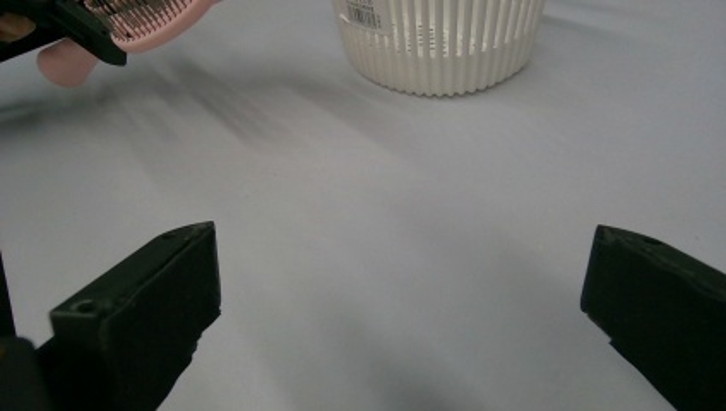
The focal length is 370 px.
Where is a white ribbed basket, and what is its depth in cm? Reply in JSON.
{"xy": [434, 47], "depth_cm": 22.4}
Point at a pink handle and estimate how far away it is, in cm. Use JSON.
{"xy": [67, 64], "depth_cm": 27.1}
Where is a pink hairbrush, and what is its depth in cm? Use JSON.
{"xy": [144, 23], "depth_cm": 20.3}
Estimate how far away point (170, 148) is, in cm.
26.8
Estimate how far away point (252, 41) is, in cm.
35.5
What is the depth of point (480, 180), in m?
0.201
